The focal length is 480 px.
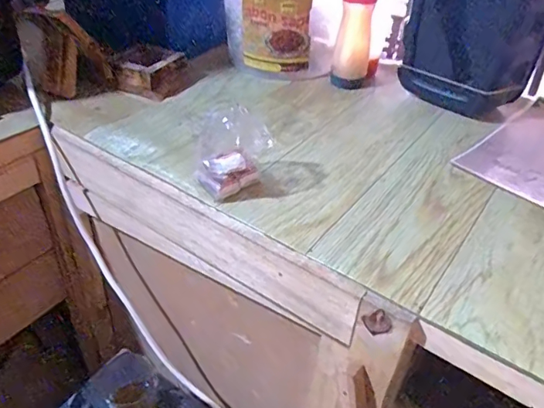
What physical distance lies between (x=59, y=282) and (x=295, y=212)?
17.05 inches

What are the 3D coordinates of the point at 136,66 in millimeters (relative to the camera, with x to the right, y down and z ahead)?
(-206, -209, 716)

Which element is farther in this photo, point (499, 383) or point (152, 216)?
point (152, 216)

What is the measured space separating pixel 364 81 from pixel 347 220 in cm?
37.3

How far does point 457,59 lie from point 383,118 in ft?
0.449

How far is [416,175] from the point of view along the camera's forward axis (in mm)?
621

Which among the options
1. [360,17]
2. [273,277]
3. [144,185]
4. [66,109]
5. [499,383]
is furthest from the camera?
[360,17]

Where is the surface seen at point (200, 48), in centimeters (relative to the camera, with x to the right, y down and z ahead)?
(-12.1, -26.3, 80.2)

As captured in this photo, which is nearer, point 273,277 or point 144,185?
point 273,277

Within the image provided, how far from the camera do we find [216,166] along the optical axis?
1.761 ft

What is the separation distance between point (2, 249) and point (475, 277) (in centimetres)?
62.0

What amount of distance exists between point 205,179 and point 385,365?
0.910 feet

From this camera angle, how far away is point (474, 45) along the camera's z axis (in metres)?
0.704

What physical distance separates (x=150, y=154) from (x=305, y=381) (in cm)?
36.1

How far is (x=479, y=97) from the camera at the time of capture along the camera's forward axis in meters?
0.740

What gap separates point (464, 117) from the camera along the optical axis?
0.750 m

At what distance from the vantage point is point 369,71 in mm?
837

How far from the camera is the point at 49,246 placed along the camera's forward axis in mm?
720

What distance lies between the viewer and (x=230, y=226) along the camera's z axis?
1.754 feet

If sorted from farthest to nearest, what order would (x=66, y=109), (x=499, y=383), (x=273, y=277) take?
(x=66, y=109), (x=273, y=277), (x=499, y=383)

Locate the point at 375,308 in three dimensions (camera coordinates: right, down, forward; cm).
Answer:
(9.8, 10.0, 45.9)

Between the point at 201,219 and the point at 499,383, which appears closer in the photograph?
the point at 499,383

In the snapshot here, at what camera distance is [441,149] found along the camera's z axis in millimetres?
675
